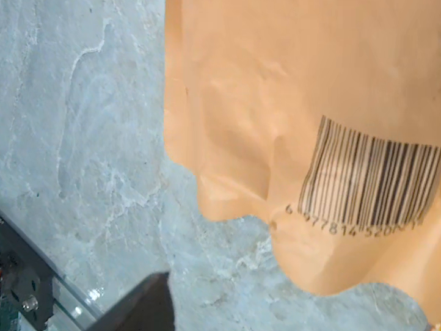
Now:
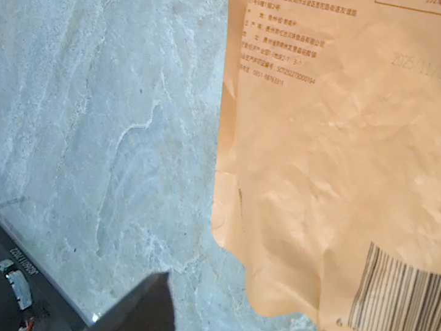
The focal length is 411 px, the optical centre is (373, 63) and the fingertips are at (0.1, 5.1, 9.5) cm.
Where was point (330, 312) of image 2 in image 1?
[279, 201]
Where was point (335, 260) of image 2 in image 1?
[286, 145]
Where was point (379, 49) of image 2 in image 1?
out of view
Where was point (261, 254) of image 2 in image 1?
[205, 148]
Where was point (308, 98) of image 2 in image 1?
out of view
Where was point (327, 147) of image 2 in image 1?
[275, 21]
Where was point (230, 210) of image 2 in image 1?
[182, 121]
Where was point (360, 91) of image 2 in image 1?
out of view
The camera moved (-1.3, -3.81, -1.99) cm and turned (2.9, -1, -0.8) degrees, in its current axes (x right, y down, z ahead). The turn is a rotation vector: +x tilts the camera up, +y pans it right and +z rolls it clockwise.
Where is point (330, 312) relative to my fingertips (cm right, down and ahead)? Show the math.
Match in image 1: (279, 201)
Lens distortion: small, but non-square pixels can throw off triangulation
Estimated depth ≈ 15.2 cm
Right of the camera ≈ -1.6 cm
Down from the camera ≈ 8.6 cm
From the fingertips = (right, down, depth) - fingertips = (-1.6, 8.6, 15.2) - (0.1, 5.1, 9.5) = (-1.7, 3.5, 5.7) cm
Between the fingers? no
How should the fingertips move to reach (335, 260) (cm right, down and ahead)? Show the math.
Match in image 1: (286, 145)
Lens distortion: small, but non-square pixels can throw off triangulation
Estimated depth ≈ 15.6 cm
Right of the camera ≈ -1.4 cm
Down from the camera ≈ 7.0 cm
From the fingertips = (right, down, depth) - fingertips = (-1.4, 7.0, 15.6) - (0.1, 5.1, 9.5) = (-1.5, 1.9, 6.1) cm
Between the fingers? no
